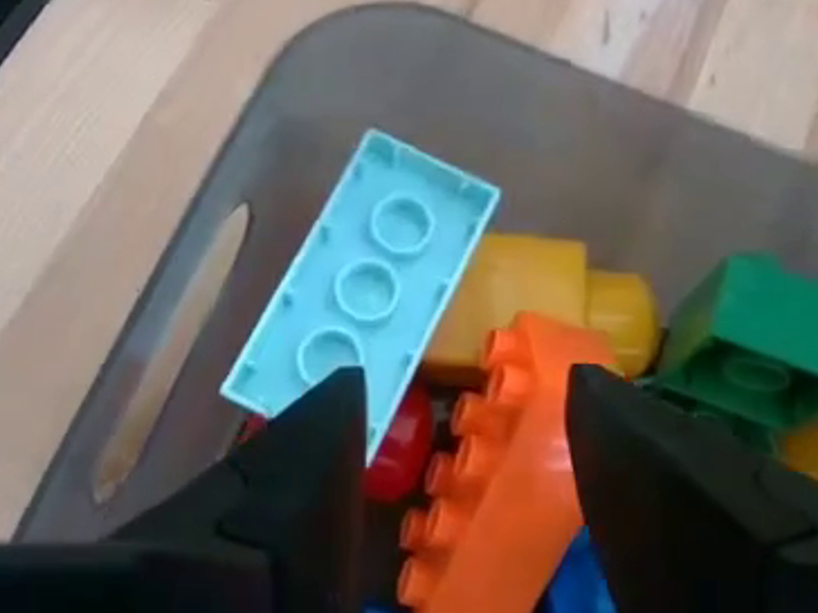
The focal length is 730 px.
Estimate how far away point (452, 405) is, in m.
0.174
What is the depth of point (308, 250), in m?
0.147
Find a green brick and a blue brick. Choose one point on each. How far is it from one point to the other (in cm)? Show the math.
Green brick: at (774, 340), depth: about 13.8 cm
Blue brick: at (378, 266), depth: about 14.8 cm
Gap across the image: about 7.7 cm
Depth gap = 14.8 - 13.8 = 1.0 cm
Total distance = sqrt(gap across the image^2 + depth gap^2) = sqrt(7.7^2 + 1.0^2) = 7.8 cm
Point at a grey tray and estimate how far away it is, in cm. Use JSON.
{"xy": [623, 176], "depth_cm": 14.2}
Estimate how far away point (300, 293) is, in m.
0.148
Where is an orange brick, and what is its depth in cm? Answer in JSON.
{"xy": [488, 542], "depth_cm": 13.4}
